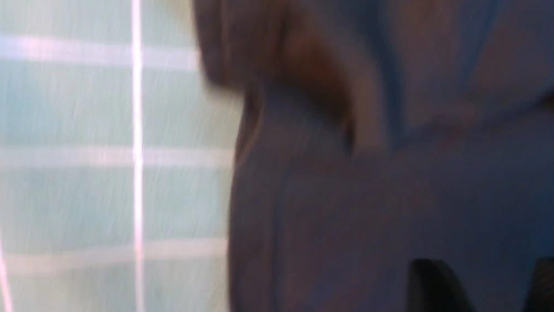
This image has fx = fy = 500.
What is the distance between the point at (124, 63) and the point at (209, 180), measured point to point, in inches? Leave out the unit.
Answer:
2.1
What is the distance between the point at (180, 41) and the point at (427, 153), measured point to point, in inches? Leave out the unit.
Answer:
4.4
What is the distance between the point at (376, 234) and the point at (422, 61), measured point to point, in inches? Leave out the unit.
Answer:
2.9
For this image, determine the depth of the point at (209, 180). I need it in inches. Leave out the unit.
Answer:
7.7
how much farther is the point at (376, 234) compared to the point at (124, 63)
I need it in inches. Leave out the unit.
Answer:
1.2
